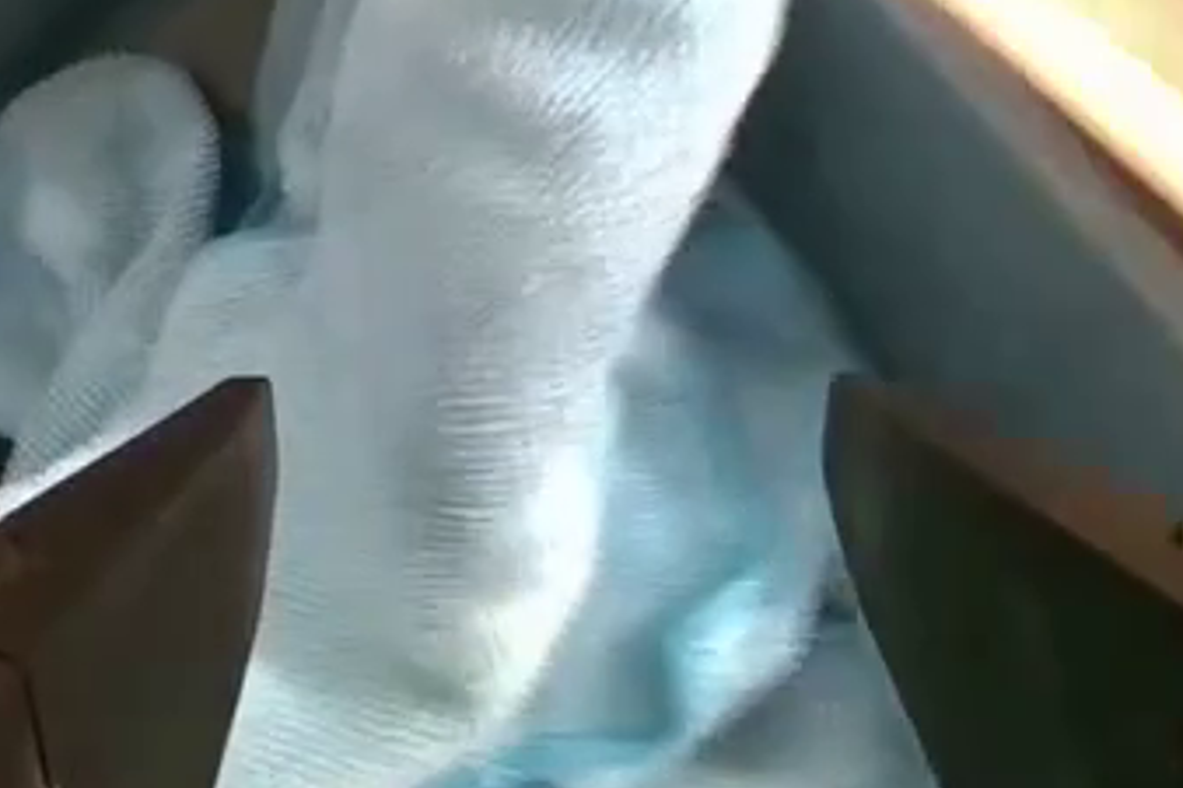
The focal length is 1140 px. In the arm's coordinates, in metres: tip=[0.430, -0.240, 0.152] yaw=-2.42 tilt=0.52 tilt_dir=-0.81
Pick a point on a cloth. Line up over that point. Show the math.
Cloth: at (558, 229)
Spot straight below the gripper: (554, 418)
Error right in the image ≈ 0.000 m
Error up in the image ≈ 0.020 m
Image right, in the arm's axes = (cos(yaw), sin(yaw)) = (cos(-2.42), sin(-2.42)) = (-0.751, -0.661)
Image up, in the arm's axes = (-sin(yaw), cos(yaw)) = (0.661, -0.751)
Move = error right · image right + error up · image up = 0.000 · (-0.751, -0.661) + 0.020 · (0.661, -0.751) = (0.013, -0.015) m
Target = tip + move = (0.430, -0.240) + (0.013, -0.015) = (0.443, -0.255) m
Length of the move = √(0.013² + (-0.015)²) = 0.01985 m
Lined up before the move (within 0.02 m)? 0.01985 < 0.02, so yes
